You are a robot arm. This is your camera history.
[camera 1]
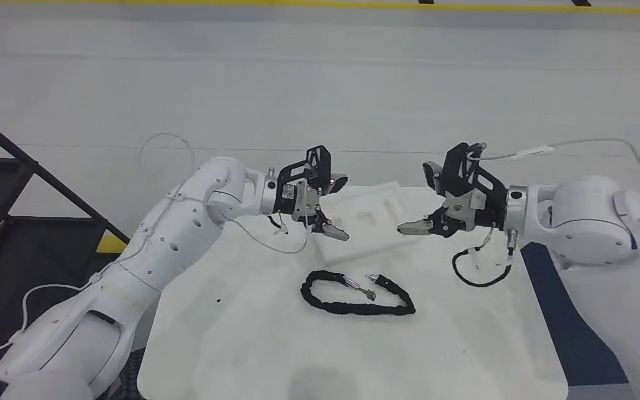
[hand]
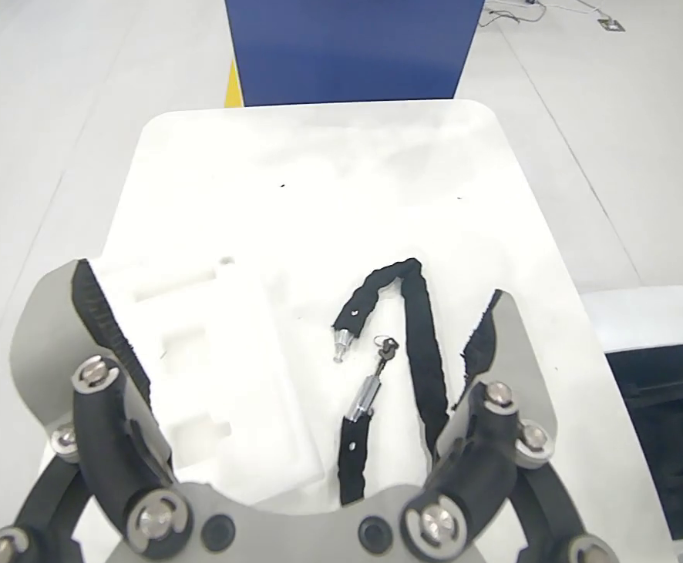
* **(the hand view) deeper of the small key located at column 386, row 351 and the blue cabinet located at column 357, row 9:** blue cabinet
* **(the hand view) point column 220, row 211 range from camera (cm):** 50.4
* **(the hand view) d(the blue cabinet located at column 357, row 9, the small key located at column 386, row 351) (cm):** 52.2
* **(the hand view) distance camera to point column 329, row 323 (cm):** 42.9
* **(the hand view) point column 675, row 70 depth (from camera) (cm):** 185.5
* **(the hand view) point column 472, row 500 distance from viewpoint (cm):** 7.0
